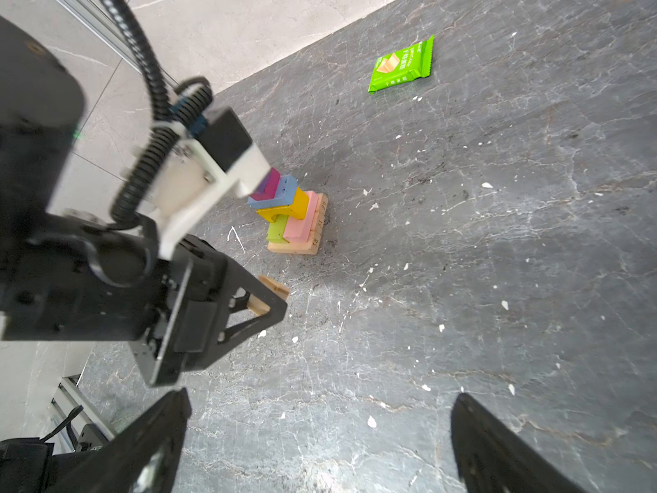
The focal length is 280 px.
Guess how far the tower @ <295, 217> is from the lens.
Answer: It's roughly 33.1 cm from the lens.
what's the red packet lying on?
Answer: the packet is green, and it's on a grey marbled surface
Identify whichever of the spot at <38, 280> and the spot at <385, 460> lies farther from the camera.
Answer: The spot at <385, 460> is further away.
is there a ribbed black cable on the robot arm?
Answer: yes, there is
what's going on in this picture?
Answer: a black robot arm with a gripper is reaching over a grey marbled surface, near a small stack of colourful blocks and a bright green packet.
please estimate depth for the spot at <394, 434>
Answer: Maybe 22.7 cm.
